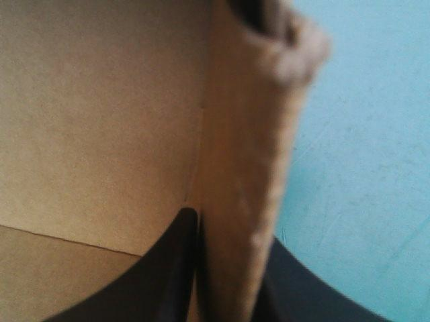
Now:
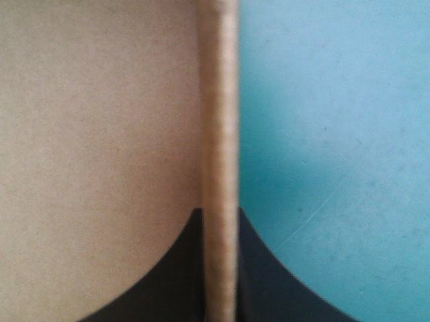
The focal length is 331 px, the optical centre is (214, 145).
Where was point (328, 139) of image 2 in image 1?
[317, 95]
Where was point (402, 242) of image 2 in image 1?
[371, 175]
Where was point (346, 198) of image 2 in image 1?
[329, 140]
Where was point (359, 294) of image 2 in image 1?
[338, 216]
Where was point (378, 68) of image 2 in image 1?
[354, 43]
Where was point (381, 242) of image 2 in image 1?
[355, 175]
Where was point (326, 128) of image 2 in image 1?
[316, 86]
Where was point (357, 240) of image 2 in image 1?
[337, 173]
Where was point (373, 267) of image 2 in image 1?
[349, 194]
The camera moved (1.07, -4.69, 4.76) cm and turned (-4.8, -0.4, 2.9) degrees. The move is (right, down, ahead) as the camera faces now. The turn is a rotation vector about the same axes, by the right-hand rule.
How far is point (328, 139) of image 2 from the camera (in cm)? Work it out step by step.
In image 1: (317, 95)
Lens distortion: small
Corrected for the turn = (317, 95) rotated by (4.8, 0.4, -2.9) degrees = (318, 61)
Disparity in y = 61 - 139 = -78 px
Pixels from centre = 61 - 145 = -84 px
Depth = (focal length × move down - pixels from centre × move ahead) / disparity = (331 × (-4.69) - (-84) × 4.76) / (-78) = (-1552.39 - (-399.84)) / (-78) = -1152.55 / (-78) = 14.8 cm
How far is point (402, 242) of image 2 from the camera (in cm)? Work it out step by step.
In image 1: (371, 175)
Lens distortion: small
Corrected for the turn = (371, 175) rotated by (4.8, 0.4, -2.9) degrees = (374, 139)
Disparity in y = 139 - 242 = -103 px
Pixels from centre = 139 - 145 = -6 px
Depth = (focal length × move down - pixels from centre × move ahead) / disparity = (331 × (-4.69) - (-6) × 4.76) / (-103) = (-1552.39 - (-28.56)) / (-103) = -1523.83 / (-103) = 14.8 cm
